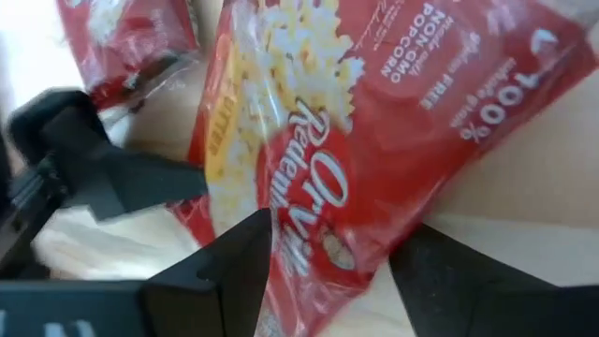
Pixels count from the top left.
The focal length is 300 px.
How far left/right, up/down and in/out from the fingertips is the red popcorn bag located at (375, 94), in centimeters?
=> 0.8 cm to the right, 4.7 cm up, 1.8 cm back
